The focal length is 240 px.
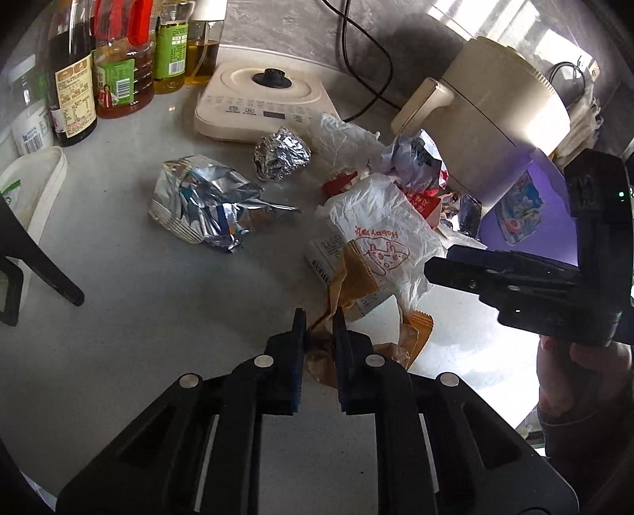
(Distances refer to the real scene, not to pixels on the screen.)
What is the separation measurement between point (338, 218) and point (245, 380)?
11.5cm

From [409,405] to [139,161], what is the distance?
0.854 ft

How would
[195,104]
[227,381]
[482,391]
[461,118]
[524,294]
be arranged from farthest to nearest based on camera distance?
1. [461,118]
2. [195,104]
3. [482,391]
4. [524,294]
5. [227,381]

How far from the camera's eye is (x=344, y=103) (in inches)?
14.68

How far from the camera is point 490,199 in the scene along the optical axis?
0.33m

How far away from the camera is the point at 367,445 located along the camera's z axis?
126 mm

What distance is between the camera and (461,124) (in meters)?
0.27

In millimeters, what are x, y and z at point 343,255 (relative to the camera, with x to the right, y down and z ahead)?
(15, 1, 133)

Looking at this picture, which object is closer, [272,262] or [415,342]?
[415,342]

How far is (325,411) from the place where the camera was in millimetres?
132

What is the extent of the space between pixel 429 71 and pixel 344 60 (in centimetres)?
17.8

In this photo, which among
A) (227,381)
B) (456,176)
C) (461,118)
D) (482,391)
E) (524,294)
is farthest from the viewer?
(456,176)

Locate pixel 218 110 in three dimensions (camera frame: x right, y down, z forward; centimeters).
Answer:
(-9.9, -14.6, 20.2)

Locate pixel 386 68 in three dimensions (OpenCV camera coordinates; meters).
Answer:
(0.132, -0.347, 0.345)

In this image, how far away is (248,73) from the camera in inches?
10.77

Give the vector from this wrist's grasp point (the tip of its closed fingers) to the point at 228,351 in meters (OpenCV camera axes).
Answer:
(-0.053, 0.024, 0.002)

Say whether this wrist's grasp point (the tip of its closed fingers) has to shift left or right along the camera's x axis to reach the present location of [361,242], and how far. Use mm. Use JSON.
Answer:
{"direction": "right", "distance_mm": 29}

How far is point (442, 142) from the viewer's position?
0.31m

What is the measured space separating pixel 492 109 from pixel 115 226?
0.43m

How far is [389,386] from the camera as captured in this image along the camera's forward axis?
0.208ft

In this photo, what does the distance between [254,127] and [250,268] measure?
137 mm

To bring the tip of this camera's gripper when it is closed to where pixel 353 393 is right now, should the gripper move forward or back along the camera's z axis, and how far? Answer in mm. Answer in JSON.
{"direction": "back", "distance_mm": 65}

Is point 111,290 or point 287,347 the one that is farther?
point 111,290

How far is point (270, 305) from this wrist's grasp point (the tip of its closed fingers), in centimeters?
4.1

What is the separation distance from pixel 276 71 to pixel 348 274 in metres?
0.31

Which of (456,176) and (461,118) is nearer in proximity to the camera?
(461,118)

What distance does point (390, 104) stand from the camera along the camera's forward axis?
1.281ft
